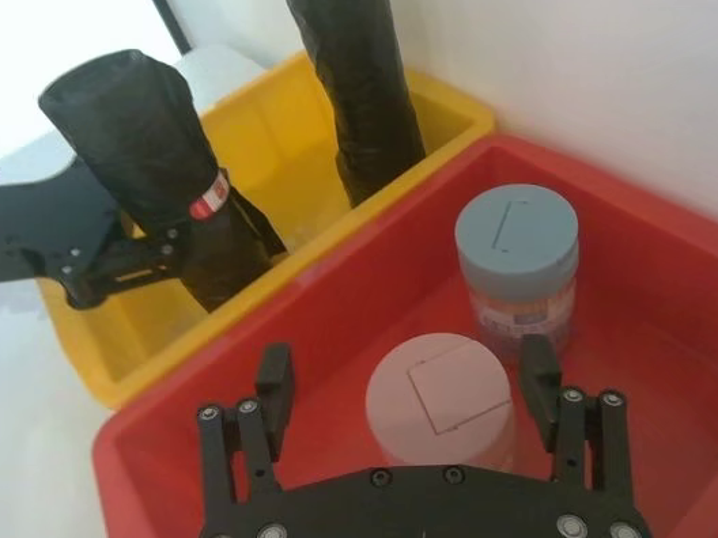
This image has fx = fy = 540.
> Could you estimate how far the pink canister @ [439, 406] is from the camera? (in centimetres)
Around 17.8 centimetres.
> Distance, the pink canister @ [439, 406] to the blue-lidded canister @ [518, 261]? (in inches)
Looks like 2.6 inches.
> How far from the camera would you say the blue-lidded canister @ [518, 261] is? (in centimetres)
Looks like 20.4 centimetres.
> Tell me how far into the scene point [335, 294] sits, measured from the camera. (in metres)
0.257 metres or so.
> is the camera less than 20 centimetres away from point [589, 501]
Yes.
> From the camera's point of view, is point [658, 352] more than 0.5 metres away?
No.
